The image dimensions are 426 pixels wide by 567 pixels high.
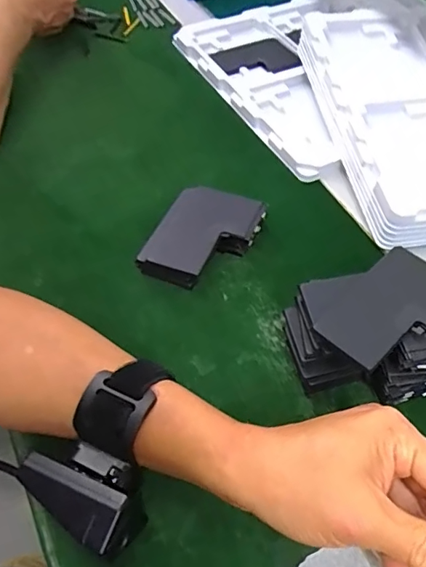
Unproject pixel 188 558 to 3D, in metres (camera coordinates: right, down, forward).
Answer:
(-0.013, 0.154, 0.265)

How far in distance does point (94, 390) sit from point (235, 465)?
0.276 feet

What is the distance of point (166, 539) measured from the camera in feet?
0.889

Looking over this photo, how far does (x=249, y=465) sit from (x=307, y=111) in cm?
38.1

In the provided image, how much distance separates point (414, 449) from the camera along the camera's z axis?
0.213 m

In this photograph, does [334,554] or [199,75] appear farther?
[199,75]

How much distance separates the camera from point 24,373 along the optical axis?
27.0cm

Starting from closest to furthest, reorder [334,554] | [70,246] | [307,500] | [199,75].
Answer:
[307,500]
[334,554]
[70,246]
[199,75]

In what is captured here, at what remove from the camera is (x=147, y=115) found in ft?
1.688

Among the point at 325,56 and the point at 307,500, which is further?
the point at 325,56

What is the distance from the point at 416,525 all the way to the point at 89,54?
554 millimetres

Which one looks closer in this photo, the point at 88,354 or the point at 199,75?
the point at 88,354

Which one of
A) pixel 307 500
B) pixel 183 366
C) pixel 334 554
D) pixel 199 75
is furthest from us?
pixel 199 75

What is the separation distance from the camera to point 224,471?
0.226 metres

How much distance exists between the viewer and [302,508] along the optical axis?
0.208 meters

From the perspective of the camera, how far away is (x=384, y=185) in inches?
14.93

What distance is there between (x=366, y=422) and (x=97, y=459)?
14.2cm

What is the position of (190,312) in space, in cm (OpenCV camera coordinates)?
(-1.5, 2.3, 36.7)

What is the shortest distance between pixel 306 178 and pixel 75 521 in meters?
0.330

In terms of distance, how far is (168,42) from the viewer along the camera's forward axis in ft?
1.944

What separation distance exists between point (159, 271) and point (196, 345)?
0.212 feet

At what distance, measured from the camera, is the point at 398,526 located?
0.655ft

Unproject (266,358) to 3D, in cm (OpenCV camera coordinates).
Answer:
(3.9, 5.4, 33.9)
